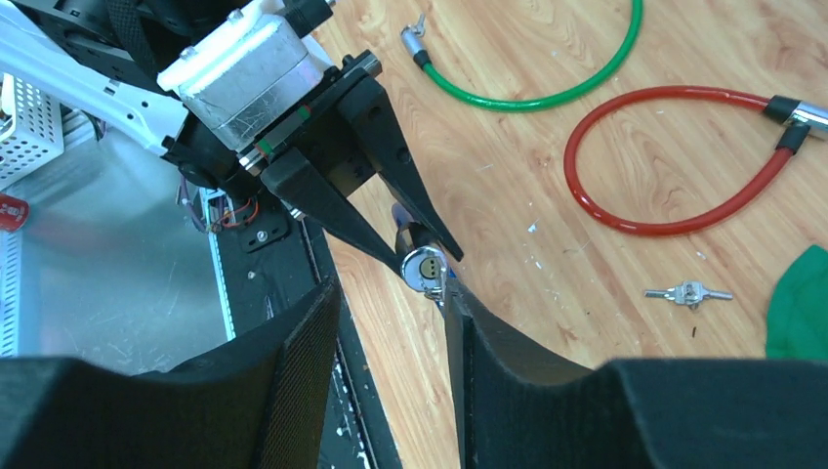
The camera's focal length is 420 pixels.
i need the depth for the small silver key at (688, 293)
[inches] Its depth is about 15.4 inches.
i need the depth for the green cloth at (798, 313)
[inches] Its depth is about 14.2 inches.
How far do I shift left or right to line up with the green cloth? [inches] For the green cloth: 13.5 inches right.
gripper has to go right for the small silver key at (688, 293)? yes
